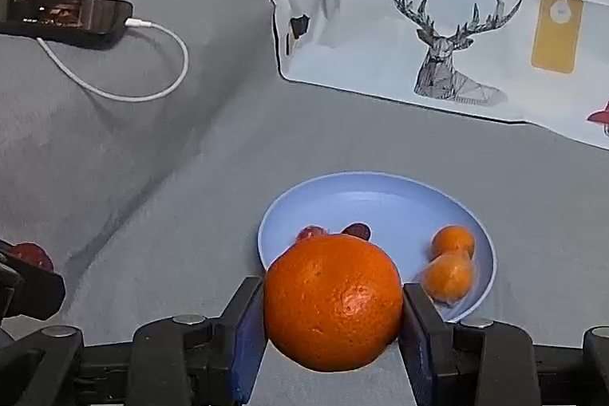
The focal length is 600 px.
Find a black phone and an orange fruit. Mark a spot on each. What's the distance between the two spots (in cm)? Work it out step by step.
Black phone: pixel (89, 21), depth ≈ 48.6 cm
Orange fruit: pixel (333, 291), depth ≈ 12.5 cm
Offset in the image plane ≈ 26.1 cm
Depth offset = 48.6 - 12.5 = 36.1 cm
Total distance = √(offset in the image plane² + depth offset²) = √(26.1² + 36.1²) = 44.5 cm
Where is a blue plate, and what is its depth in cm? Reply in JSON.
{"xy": [404, 212], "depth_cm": 55.6}
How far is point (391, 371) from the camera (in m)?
0.41
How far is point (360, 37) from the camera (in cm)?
83.7
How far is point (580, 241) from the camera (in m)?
0.54
